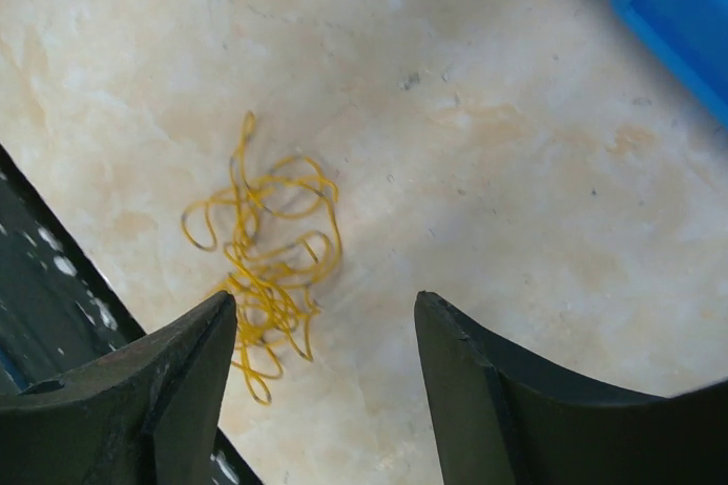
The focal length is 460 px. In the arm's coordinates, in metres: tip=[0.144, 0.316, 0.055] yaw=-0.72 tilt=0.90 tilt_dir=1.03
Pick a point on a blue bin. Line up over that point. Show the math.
Blue bin: pixel (708, 23)
Where the gripper would land: (351, 286)
Error right in the image ≈ 0.107 m
Error up in the image ≈ 0.078 m
Image right, in the arm's axes = (cos(yaw), sin(yaw)) = (cos(-0.72), sin(-0.72)) = (0.752, -0.659)
Image up, in the arm's axes = (-sin(yaw), cos(yaw)) = (0.659, 0.752)
Move = error right × image right + error up × image up = 0.107 × (0.752, -0.659) + 0.078 × (0.659, 0.752) = (0.132, -0.012) m
New position = tip + move = (0.144, 0.316) + (0.132, -0.012) = (0.276, 0.304) m
Length of the move = √(0.132² + (-0.012)²) = 0.133 m
Lined up before the move (within 0.02 m)? 0.133 ≥ 0.02, so no
